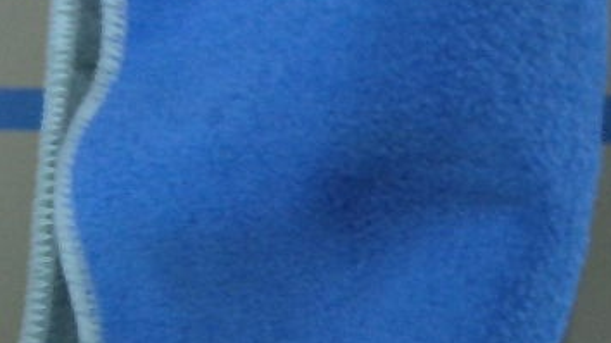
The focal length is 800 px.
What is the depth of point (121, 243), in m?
0.183
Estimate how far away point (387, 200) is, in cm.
18.1
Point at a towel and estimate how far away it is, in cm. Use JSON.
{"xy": [320, 157], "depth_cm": 18.2}
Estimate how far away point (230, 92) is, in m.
0.184
